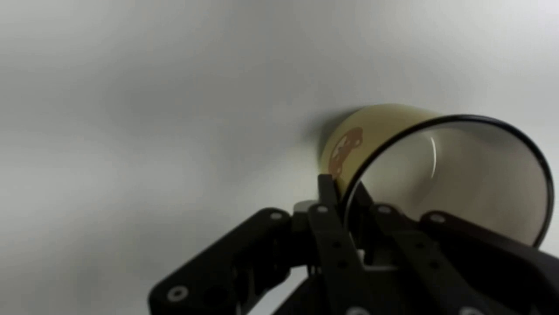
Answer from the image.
Estimate the distance between the camera and point (273, 134). Give it in inches. No need to be exact. Digits only.
8
Estimate the camera's range to point (140, 171). Give it in inches. No need to be exact. Digits only.
9
Point (111, 230) and point (491, 57): which of them is farther from the lens?
point (111, 230)
How far does the camera sit from point (517, 146) in inches? No need to be exact. Digits only.
6
the depth at point (516, 178) in inches? No need to be exact. Digits only.
6
Measure point (517, 146) to point (491, 57), straight line. Give it in inches. No need to be exact. Digits only.
3
depth of point (170, 260)
Give it in inches. No need to be exact. Digits only.
10
